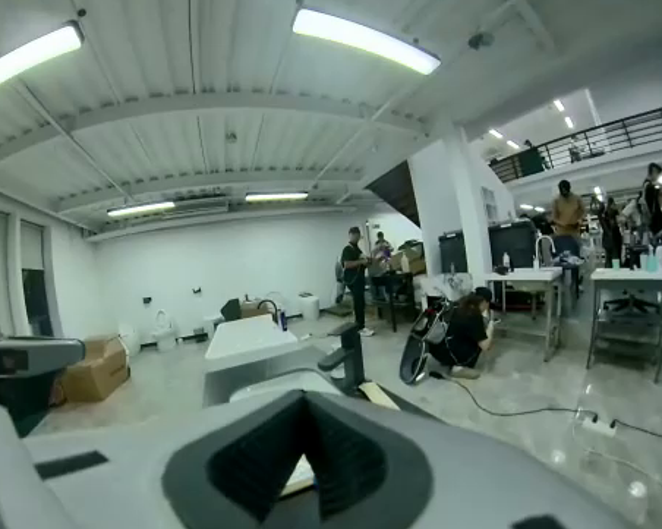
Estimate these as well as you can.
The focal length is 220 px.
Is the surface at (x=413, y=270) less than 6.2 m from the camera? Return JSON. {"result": true}
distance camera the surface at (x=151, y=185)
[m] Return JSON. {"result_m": 2.69}
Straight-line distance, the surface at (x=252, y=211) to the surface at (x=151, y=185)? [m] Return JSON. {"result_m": 2.08}
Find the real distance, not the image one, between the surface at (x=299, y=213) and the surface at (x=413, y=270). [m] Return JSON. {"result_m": 2.86}
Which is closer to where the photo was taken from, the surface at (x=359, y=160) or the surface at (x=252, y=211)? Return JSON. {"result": "surface at (x=359, y=160)"}
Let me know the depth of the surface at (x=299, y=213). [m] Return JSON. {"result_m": 5.03}
